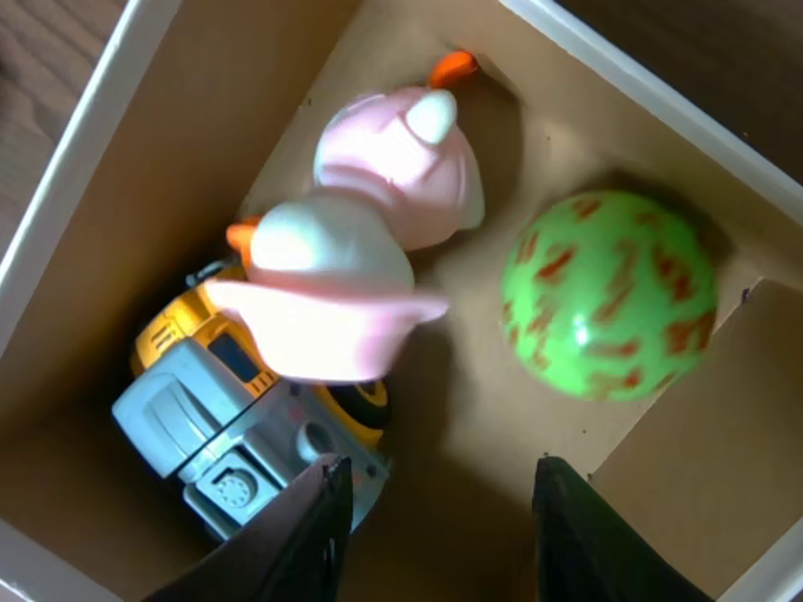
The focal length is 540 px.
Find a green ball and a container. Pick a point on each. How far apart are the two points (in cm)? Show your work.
Green ball: at (609, 281), depth ≈ 15.8 cm
Container: at (751, 467), depth ≈ 14.7 cm
Gap across the image ≈ 6.2 cm
Depth gap = 15.8 - 14.7 = 1.1 cm
Distance = √(gap across the image² + depth gap²) = √(6.2² + 1.1²) = 6.3 cm
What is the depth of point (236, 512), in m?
0.161
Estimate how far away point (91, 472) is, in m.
0.171
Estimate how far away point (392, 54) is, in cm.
20.0
